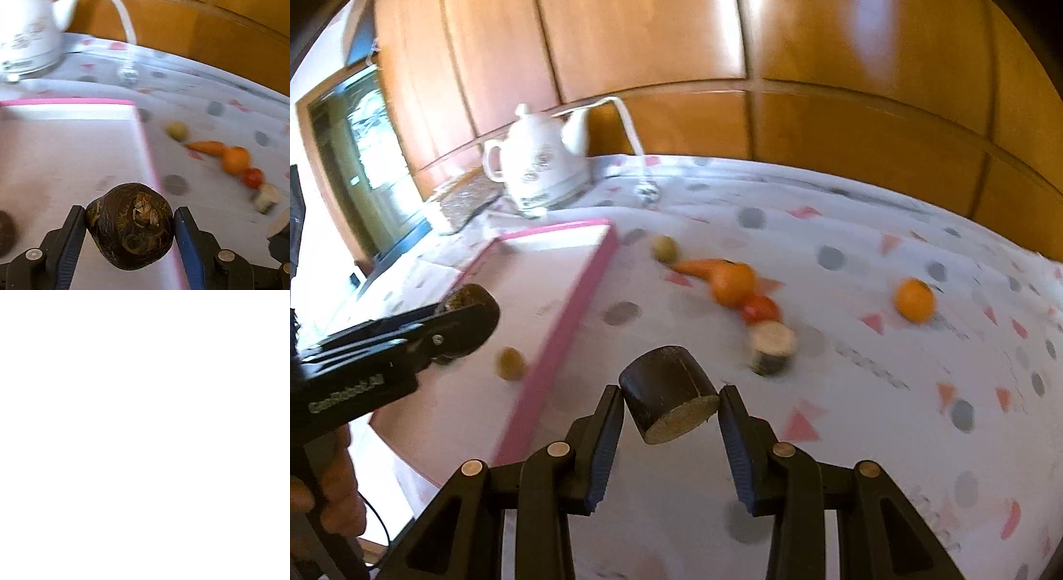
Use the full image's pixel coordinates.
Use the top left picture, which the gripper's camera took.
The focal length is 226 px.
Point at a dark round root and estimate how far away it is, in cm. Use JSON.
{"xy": [131, 226], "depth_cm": 10.3}
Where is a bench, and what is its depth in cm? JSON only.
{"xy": [259, 100], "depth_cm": 42.9}
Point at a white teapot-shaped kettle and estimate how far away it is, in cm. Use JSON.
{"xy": [20, 30], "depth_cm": 29.6}
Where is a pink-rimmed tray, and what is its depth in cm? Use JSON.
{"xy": [57, 152], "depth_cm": 24.9}
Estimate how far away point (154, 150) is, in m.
0.277
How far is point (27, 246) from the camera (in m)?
0.170
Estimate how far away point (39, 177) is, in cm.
22.2
